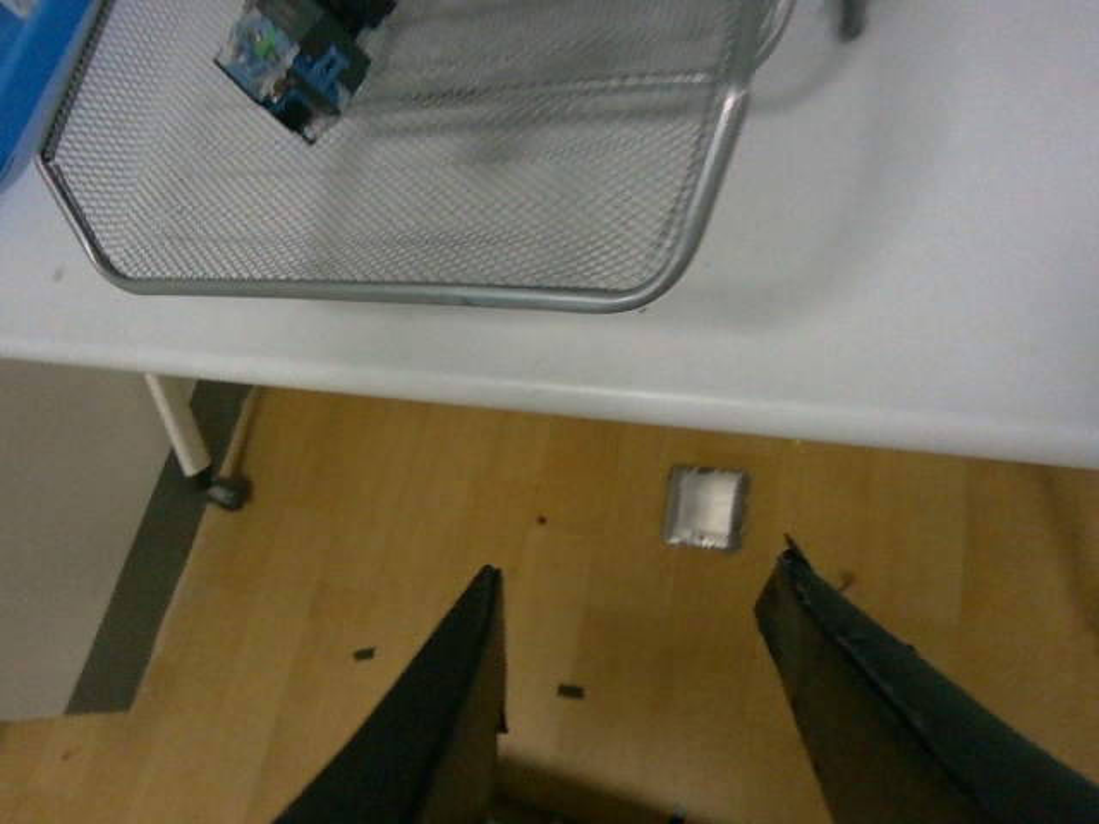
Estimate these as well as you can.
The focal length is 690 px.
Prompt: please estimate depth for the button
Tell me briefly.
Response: Roughly 9.1 inches.

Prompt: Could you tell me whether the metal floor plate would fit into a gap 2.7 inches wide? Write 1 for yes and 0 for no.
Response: 0

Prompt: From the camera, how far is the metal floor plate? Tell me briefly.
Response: 37.3 inches.

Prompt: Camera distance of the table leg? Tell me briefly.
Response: Roughly 46.0 inches.

